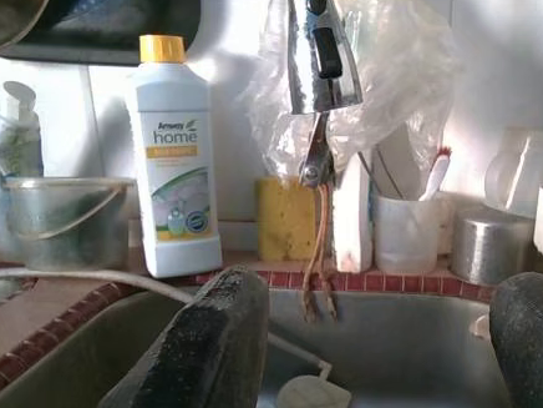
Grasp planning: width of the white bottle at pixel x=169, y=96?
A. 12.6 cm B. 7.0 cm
B
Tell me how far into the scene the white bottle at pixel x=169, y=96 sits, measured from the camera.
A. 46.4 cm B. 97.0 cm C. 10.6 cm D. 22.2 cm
A
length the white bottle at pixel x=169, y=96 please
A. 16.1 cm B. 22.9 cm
B
